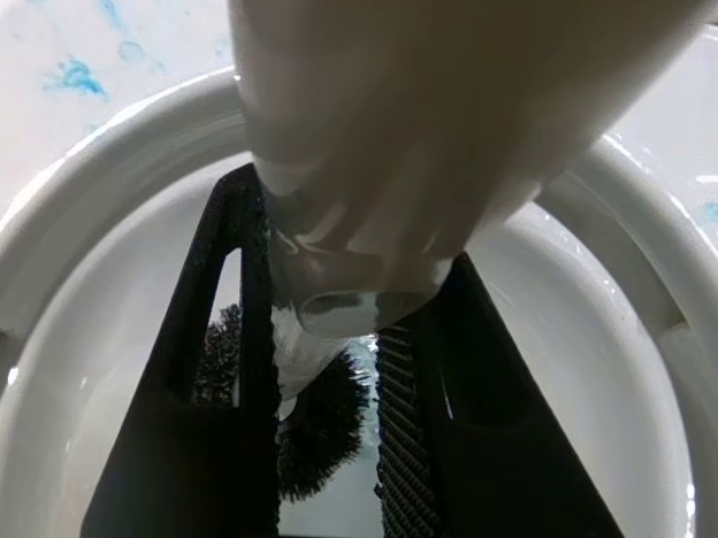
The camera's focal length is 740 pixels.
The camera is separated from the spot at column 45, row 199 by 25 cm.
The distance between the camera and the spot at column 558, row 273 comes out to 33 cm.
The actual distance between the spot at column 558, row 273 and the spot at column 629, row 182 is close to 7 cm.
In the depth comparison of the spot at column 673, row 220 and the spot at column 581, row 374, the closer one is the spot at column 673, row 220.
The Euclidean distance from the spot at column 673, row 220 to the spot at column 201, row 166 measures 18 cm.
